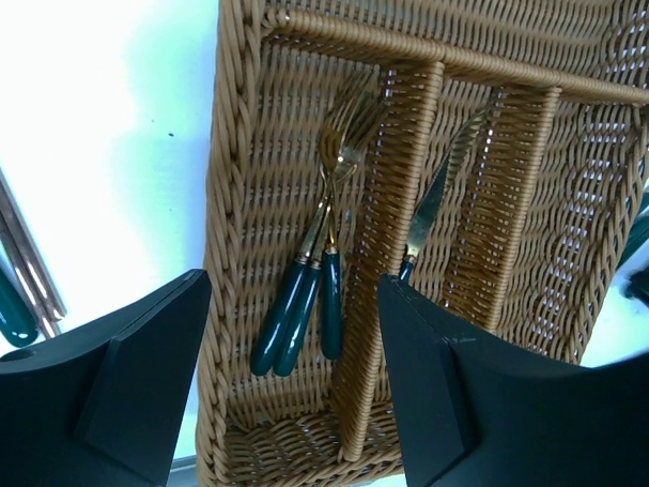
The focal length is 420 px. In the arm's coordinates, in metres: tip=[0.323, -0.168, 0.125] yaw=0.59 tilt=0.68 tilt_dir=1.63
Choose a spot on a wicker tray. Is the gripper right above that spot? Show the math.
Wicker tray: at (538, 245)
Spot straight below the gripper: (226, 208)
Error right in the image ≈ 0.251 m
Error up in the image ≈ -0.050 m
Image right, in the arm's axes = (cos(yaw), sin(yaw)) = (cos(0.59), sin(0.59)) = (0.831, 0.556)
Image up, in the arm's axes = (-sin(yaw), cos(yaw)) = (-0.556, 0.831)
Move = error right × image right + error up × image up = 0.251 × (0.831, 0.556) + (-0.050) × (-0.556, 0.831) = (0.236, 0.098) m
Target = tip + move = (0.323, -0.168) + (0.236, 0.098) = (0.559, -0.070) m
Length of the move = √(0.236² + 0.098²) = 0.256 m
Lined up (within 0.02 m)? 0.256 ≥ 0.02, so no
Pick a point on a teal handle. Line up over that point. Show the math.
Teal handle: at (262, 358)
Spot straight below the gripper: (226, 208)
Error right in the image ≈ 0.015 m
Error up in the image ≈ -0.097 m
Image right, in the arm's axes = (cos(yaw), sin(yaw)) = (cos(0.59), sin(0.59)) = (0.831, 0.556)
Image up, in the arm's axes = (-sin(yaw), cos(yaw)) = (-0.556, 0.831)
Move = error right × image right + error up × image up = 0.015 × (0.831, 0.556) + (-0.097) × (-0.556, 0.831) = (0.066, -0.072) m
Target = tip + move = (0.323, -0.168) + (0.066, -0.072) = (0.389, -0.240) m
Length of the move = √(0.066² + (-0.072)²) = 0.098 m
Lined up already (within 0.02 m)? 0.098 ≥ 0.02, so no
